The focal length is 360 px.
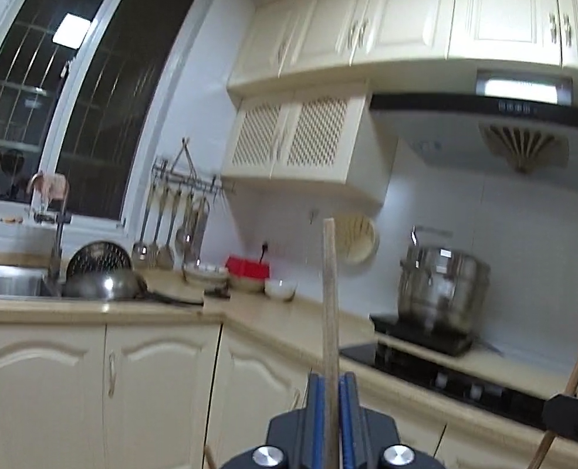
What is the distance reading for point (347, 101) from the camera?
4.446ft

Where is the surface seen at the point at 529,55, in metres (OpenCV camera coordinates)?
(0.684, -0.579, 0.810)

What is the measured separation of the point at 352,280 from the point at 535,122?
1.036m

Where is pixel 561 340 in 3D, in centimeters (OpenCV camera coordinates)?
(95.9, 34.1, 96.9)

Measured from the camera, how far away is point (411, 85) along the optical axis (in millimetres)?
1231

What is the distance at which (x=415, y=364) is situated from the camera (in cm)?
93.9

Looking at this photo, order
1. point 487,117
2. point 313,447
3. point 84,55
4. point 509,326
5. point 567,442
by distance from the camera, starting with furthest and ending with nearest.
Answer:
1. point 84,55
2. point 509,326
3. point 487,117
4. point 567,442
5. point 313,447

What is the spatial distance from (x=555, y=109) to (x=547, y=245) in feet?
1.921

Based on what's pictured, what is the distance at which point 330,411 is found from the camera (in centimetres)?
9.4

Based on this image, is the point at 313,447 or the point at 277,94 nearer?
the point at 313,447

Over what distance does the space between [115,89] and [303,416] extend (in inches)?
67.44

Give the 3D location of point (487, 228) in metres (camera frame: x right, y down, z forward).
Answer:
(0.750, -0.046, 1.230)

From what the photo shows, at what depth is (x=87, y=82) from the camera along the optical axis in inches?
51.66

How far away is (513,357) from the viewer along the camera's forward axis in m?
1.020

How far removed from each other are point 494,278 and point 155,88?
169.3 centimetres

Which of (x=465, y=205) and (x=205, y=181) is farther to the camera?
(x=205, y=181)

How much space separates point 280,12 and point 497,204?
137.5cm

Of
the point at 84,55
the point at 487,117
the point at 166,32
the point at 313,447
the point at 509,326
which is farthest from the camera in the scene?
the point at 166,32

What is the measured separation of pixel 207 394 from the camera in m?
1.209

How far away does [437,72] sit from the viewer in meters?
1.083

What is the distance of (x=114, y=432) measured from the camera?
3.032 ft

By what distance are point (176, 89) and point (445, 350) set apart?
154.1 centimetres

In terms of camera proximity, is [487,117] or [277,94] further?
[277,94]
